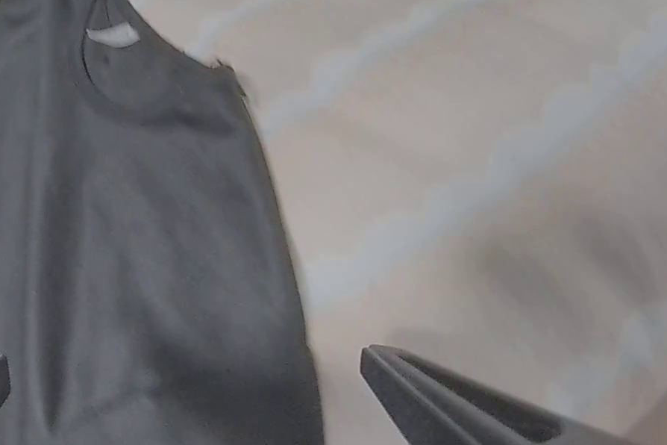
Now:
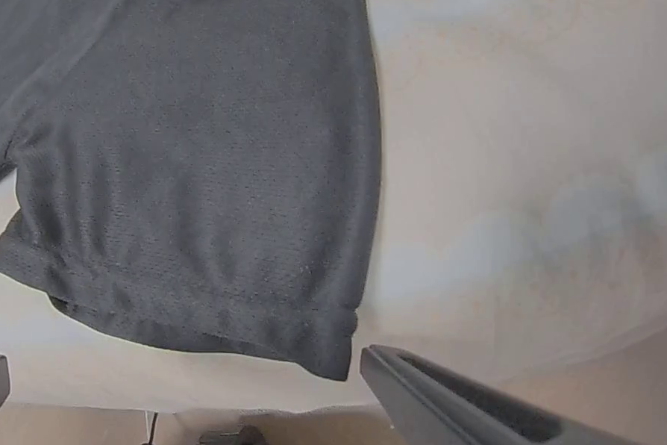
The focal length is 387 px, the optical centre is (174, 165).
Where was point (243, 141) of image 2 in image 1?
[138, 424]
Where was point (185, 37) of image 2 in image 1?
[81, 312]
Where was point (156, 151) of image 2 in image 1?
[70, 424]
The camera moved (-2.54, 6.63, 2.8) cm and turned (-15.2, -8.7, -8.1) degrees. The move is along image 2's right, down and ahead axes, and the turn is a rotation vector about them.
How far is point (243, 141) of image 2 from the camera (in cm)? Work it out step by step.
Same point in image 1: (138, 424)
Lens distortion: too large to triangulate
Depth by eye ≈ 12.3 cm
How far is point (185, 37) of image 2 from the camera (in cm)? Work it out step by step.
Same point in image 1: (81, 312)
Lens distortion: too large to triangulate
Depth by eye ≈ 15.1 cm
